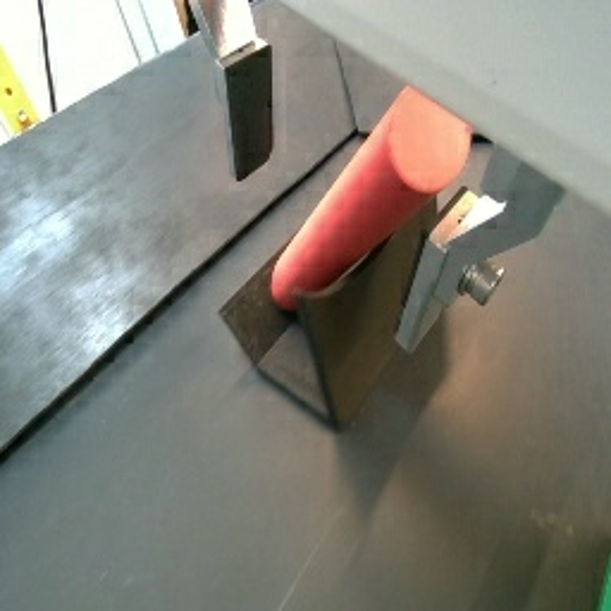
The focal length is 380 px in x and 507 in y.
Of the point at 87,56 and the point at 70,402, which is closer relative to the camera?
the point at 70,402

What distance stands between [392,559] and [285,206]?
0.325m

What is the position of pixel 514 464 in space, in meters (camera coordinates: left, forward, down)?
(-0.101, 0.174, 0.055)

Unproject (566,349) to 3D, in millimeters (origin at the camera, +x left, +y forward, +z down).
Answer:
(-147, 202, 17)

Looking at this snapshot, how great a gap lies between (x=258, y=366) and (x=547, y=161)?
22.0 cm

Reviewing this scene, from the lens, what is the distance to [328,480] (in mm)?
199

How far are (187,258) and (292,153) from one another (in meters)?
0.169

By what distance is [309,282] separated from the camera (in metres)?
0.234

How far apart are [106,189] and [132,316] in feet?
0.358

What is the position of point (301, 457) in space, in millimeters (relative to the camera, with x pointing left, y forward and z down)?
(-2, 214, 64)

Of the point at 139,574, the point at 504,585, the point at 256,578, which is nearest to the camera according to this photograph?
the point at 504,585

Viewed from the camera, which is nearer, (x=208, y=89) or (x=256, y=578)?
(x=256, y=578)

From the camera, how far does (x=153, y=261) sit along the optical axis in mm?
375

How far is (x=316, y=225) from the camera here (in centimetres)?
21.0

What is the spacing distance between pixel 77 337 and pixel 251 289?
17.8 centimetres

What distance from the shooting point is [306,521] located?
0.620 ft

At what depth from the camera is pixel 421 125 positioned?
0.507ft

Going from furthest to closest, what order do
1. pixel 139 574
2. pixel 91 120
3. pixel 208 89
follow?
1. pixel 208 89
2. pixel 91 120
3. pixel 139 574

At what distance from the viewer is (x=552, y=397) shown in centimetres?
18.8

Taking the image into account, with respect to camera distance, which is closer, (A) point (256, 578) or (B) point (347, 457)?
(A) point (256, 578)

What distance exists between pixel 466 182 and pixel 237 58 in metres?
0.265

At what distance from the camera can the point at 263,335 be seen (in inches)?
10.72

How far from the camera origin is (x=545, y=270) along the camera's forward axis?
0.799ft
